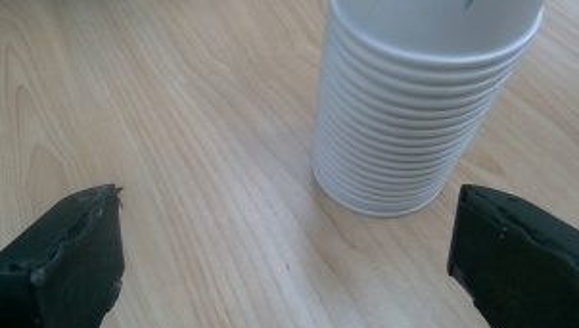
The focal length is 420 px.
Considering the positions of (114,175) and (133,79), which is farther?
(133,79)

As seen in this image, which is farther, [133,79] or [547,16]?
[547,16]

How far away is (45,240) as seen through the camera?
66 mm

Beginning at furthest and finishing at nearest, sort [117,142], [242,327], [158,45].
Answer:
[158,45]
[117,142]
[242,327]

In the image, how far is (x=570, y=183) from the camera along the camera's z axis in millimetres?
233

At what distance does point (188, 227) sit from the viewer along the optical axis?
21.1 centimetres

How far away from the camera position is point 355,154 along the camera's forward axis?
0.185m

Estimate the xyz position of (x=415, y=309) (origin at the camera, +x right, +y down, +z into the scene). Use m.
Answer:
(0.056, 0.066, 0.190)

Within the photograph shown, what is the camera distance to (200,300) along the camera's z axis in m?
0.189

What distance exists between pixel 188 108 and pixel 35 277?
209 millimetres

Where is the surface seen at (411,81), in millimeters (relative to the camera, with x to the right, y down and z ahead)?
(40, -27, 143)

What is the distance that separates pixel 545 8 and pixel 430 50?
9.60 inches

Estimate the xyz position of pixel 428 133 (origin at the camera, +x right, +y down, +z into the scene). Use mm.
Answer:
(52, -11, 164)

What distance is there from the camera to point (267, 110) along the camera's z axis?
10.21 inches

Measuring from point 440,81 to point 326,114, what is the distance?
5.6 centimetres

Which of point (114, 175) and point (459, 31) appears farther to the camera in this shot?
point (114, 175)

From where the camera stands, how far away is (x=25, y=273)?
58mm

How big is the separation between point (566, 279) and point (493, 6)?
0.086 meters

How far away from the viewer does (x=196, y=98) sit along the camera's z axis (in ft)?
0.866

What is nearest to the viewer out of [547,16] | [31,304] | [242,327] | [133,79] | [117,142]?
[31,304]

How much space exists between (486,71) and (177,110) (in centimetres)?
17.7

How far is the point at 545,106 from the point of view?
0.265 m

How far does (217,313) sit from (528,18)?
0.531 feet
